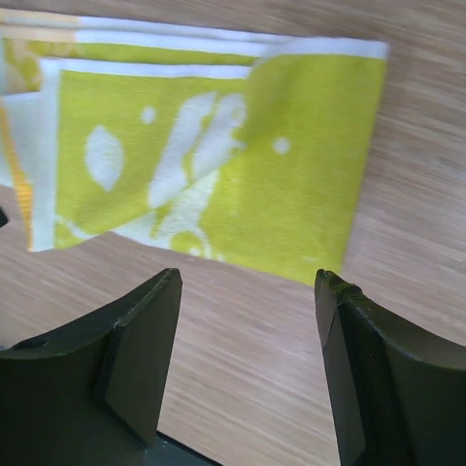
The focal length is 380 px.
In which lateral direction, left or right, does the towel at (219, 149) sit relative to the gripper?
left
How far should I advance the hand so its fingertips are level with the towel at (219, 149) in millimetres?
88
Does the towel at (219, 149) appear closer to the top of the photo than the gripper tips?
yes
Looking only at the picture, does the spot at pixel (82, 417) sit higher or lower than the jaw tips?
lower
